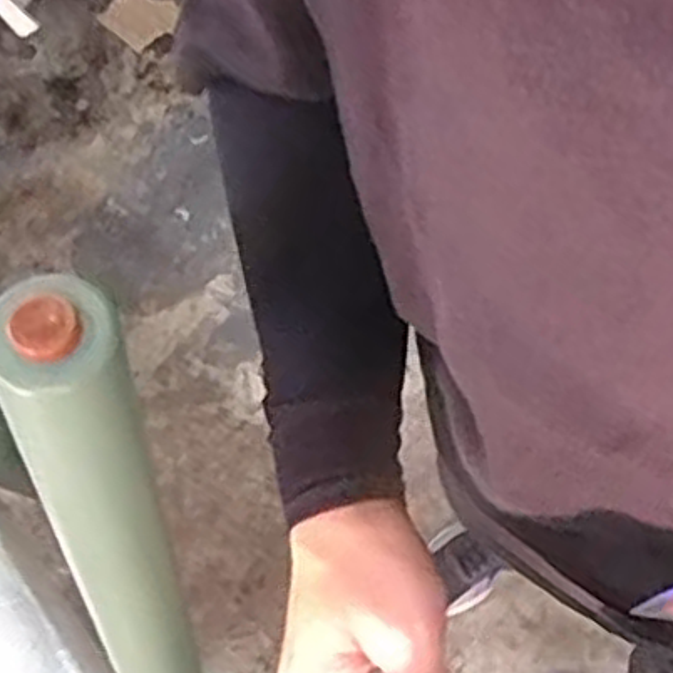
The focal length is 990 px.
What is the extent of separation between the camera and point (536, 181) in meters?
0.222

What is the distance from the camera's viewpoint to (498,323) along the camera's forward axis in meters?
0.267

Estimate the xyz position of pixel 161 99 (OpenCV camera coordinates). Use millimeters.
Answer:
(-285, -387, 1688)

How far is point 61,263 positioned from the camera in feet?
5.404

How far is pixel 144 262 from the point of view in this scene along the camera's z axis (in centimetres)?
155.7

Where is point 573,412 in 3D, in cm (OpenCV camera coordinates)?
(6.4, 2.1, 26.2)

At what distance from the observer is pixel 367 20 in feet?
0.847

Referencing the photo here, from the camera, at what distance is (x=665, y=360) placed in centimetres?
22.7

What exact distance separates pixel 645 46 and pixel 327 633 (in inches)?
9.25

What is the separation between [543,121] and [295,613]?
0.221 meters

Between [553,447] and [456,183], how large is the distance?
81 millimetres

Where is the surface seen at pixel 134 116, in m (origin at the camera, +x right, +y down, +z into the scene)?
(-0.328, -0.358, 1.683)

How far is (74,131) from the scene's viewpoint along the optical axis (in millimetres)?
1667

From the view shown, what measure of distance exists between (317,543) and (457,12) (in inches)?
8.34

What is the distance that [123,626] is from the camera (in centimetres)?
41.0

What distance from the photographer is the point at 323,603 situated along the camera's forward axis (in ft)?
1.163

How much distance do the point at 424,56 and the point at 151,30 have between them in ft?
5.307
